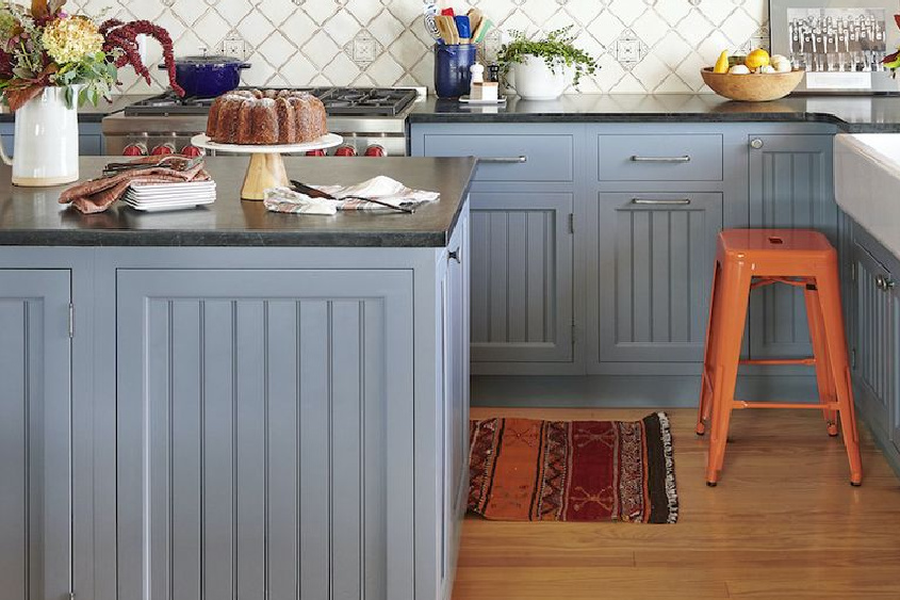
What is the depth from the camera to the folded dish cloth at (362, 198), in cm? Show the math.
Edge pixels: (263, 197), (438, 193)
True size parallel to the image plane ~ 33.9 cm
Apparent size = sqrt((438 - 263)**2 + (197 - 193)**2) = 175 px
Focal length ~ 1390 px
Distance = focal length * true size / apparent size = 1390 * 33.9 / 175 = 269.3 cm
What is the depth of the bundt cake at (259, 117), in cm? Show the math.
Edge pixels: (207, 117), (326, 117)
True size parallel to the image plane ~ 23.4 cm
Apparent size = 326 - 207 = 119 px
Distance = focal length * true size / apparent size = 1390 * 23.4 / 119 = 273.3 cm
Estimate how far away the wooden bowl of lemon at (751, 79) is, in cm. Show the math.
Edge pixels: (702, 79), (803, 72)
True size parallel to the image plane ~ 34.0 cm
Apparent size = sqrt((803 - 702)**2 + (79 - 72)**2) = 101 px
Distance = focal length * true size / apparent size = 1390 * 34.0 / 101 = 467.9 cm
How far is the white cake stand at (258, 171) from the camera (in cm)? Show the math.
Edge pixels: (191, 142), (342, 141)
True size parallel to the image plane ~ 30.5 cm
Apparent size = sqrt((342 - 191)**2 + (142 - 141)**2) = 151 px
Distance = focal length * true size / apparent size = 1390 * 30.5 / 151 = 280.8 cm
